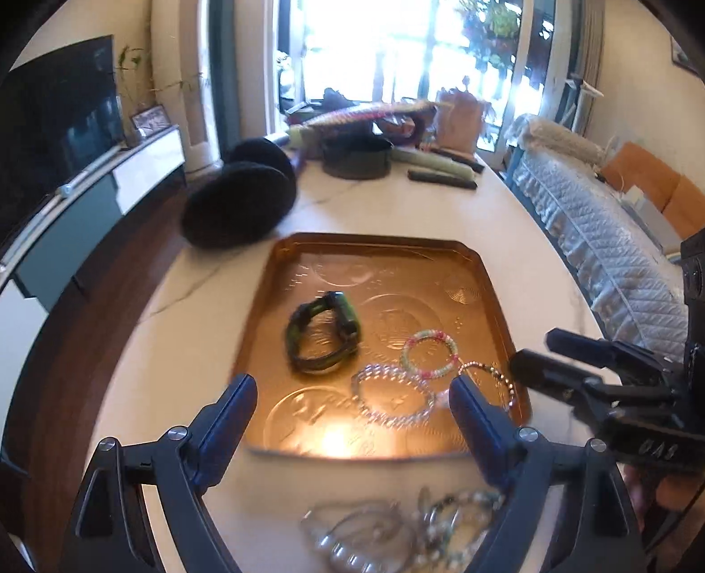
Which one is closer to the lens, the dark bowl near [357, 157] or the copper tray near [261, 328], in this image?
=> copper tray
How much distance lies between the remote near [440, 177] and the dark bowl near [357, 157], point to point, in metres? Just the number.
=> 0.176
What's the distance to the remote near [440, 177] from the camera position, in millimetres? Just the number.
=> 514
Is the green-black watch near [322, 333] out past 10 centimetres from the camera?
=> Yes
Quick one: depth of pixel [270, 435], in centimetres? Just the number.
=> 18.1
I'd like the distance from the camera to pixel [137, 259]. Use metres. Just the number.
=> 0.936
